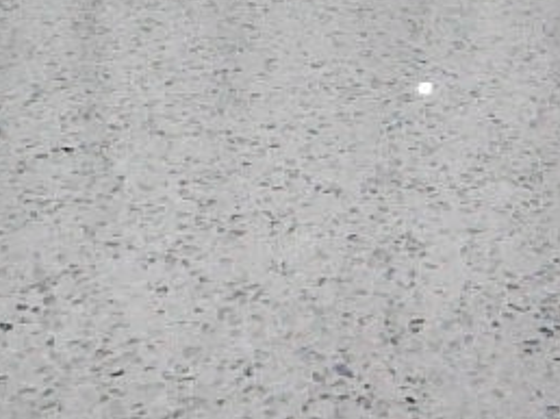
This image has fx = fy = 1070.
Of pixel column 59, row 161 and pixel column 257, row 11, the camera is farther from pixel column 257, row 11.
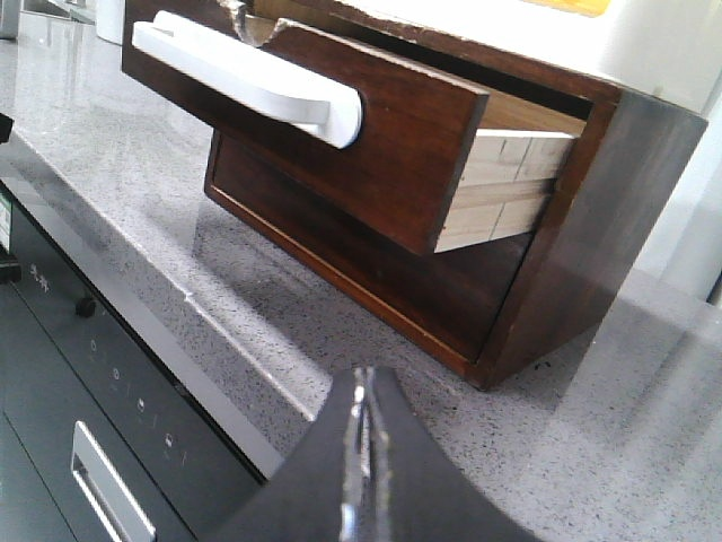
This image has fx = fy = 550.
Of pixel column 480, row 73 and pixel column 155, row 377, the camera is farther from pixel column 155, row 377.
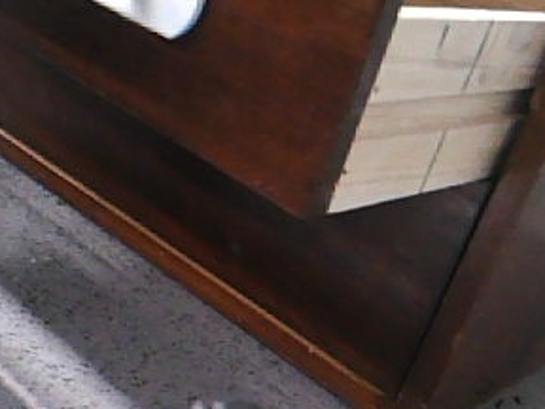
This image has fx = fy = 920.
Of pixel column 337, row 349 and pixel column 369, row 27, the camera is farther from pixel column 337, row 349.
